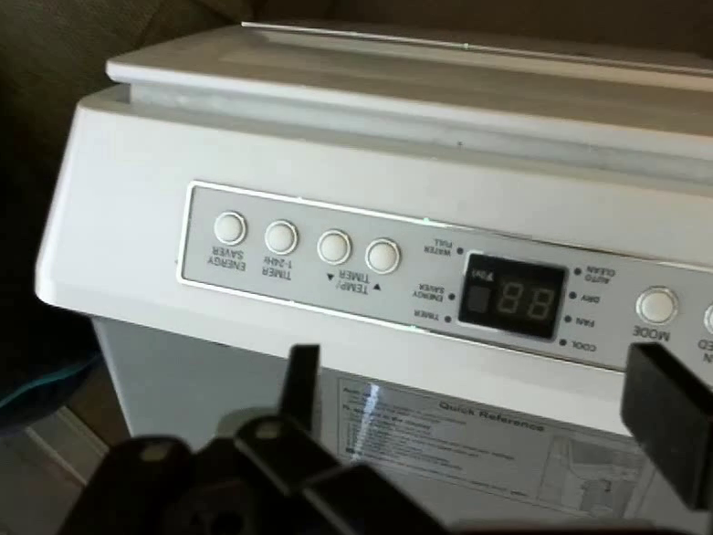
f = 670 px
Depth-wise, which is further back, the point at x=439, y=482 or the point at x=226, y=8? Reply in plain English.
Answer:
Probably the point at x=226, y=8.
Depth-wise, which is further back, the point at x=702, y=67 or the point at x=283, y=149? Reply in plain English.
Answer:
Probably the point at x=702, y=67.
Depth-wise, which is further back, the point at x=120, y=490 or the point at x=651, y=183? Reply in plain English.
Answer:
Probably the point at x=651, y=183.
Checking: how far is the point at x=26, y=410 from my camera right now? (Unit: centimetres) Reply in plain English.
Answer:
I'd estimate 44.0 centimetres.
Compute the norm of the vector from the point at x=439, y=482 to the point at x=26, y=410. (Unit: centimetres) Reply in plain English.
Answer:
Straight line: 27.7 centimetres.
